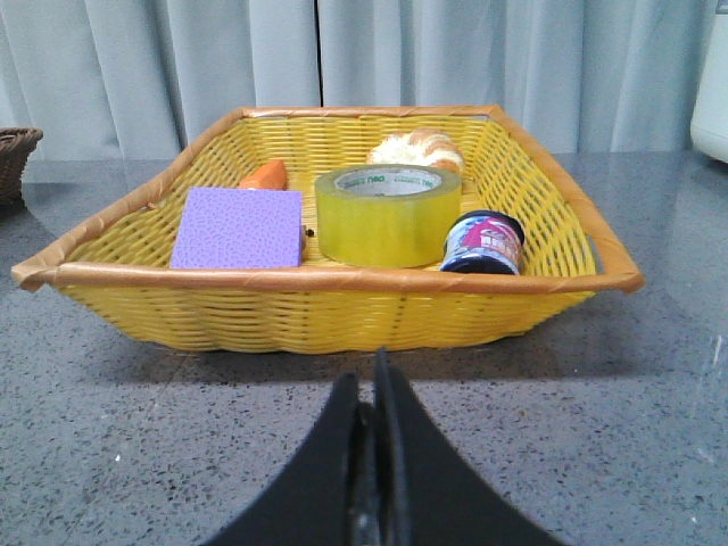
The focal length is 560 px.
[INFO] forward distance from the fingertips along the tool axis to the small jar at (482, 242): 0.20 m.
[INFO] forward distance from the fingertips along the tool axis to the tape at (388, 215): 0.27 m.
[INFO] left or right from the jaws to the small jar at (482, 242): Right.
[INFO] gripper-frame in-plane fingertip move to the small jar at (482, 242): 0.06 m right and 0.03 m down.
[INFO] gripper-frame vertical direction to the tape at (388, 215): Down.
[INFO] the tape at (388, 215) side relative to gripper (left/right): Right.
